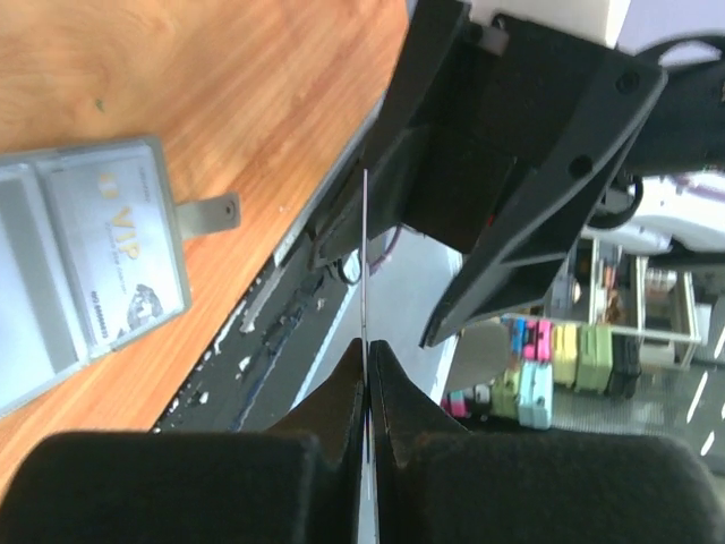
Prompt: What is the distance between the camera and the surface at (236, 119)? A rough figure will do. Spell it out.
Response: thirty-three centimetres

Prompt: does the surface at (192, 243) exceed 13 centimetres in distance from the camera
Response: yes

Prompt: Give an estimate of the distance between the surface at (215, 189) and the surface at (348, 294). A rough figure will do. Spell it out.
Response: twenty-two centimetres

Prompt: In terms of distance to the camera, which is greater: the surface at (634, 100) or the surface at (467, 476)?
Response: the surface at (634, 100)

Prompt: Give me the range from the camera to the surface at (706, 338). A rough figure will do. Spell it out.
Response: three hundred forty-five centimetres

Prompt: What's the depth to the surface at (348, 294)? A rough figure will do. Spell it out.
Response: fifty-one centimetres

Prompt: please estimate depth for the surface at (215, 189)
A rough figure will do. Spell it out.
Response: thirty-two centimetres

